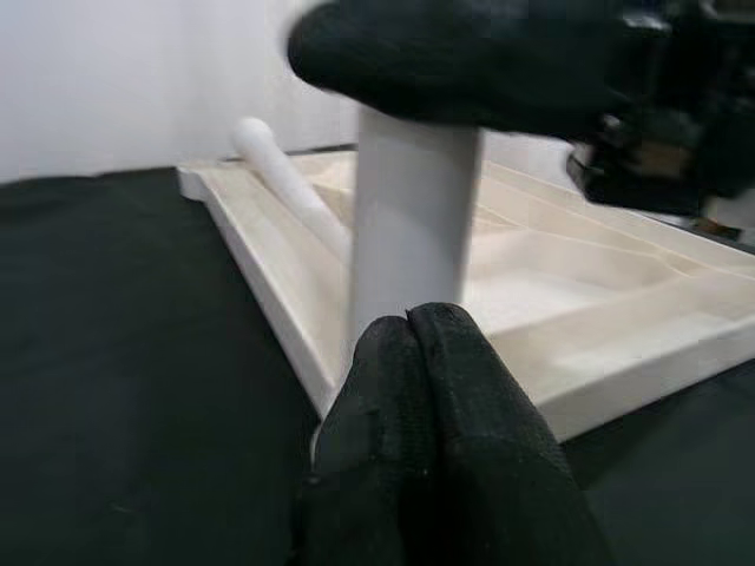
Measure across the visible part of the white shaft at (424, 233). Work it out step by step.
Actual size ≈ 3.5 cm
Opposite edges: (355, 229), (469, 236)
Size in the image = √((469 − 355)² + (236 − 229)²) = 114 px
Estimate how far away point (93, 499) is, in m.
0.184
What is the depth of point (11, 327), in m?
0.268
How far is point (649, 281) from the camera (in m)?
0.316
